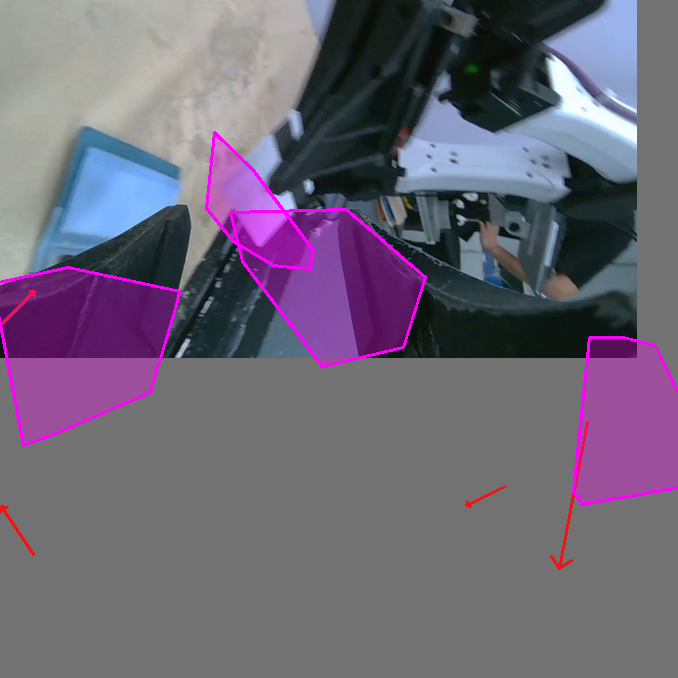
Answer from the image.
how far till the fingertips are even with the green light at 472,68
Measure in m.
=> 0.16
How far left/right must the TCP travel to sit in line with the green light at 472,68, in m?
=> 0.15 right
